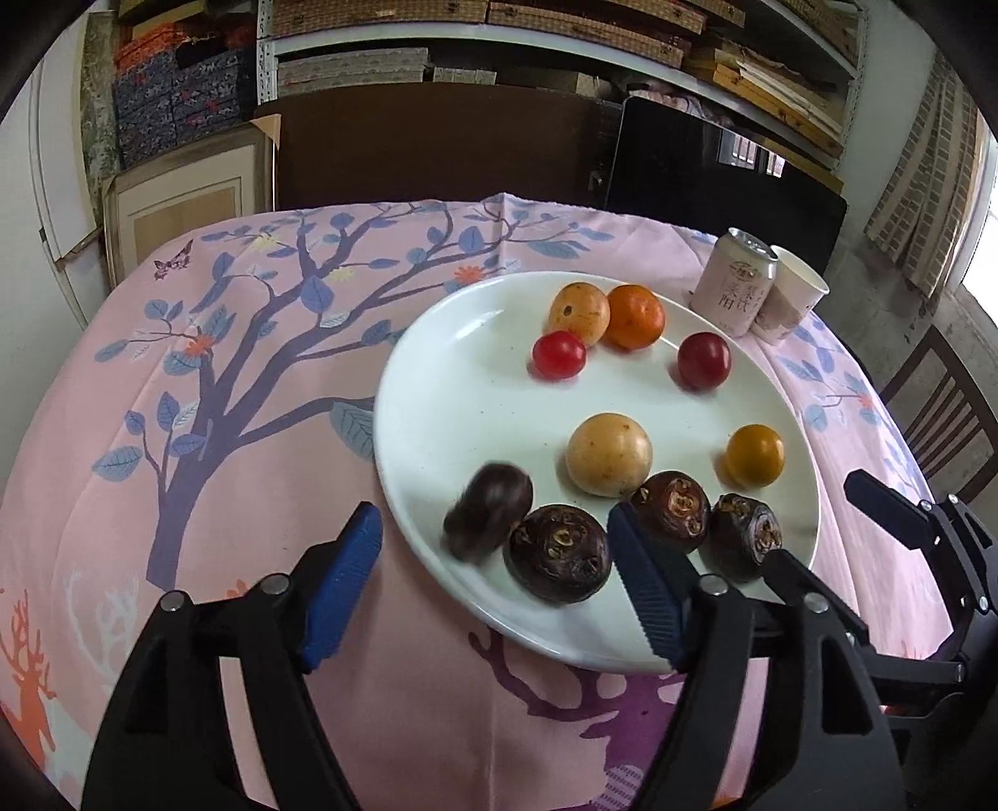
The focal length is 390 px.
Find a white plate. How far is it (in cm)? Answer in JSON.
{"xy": [459, 403], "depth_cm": 20.5}
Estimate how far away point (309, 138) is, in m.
0.70
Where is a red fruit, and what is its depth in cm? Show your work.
Pixel: (559, 353)
Opposite edges: (533, 359), (586, 351)
Apparent span = sqrt((586 - 533)^2 + (359 - 351)^2) = 54 px
Physical span: about 3.2 cm
Distance from the camera = focal length * physical span / apparent span = 390 * 3.2 / 54 = 23.1 cm
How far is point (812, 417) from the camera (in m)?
0.25
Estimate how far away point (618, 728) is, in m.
0.11
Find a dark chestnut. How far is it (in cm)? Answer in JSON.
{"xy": [556, 553], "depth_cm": 13.6}
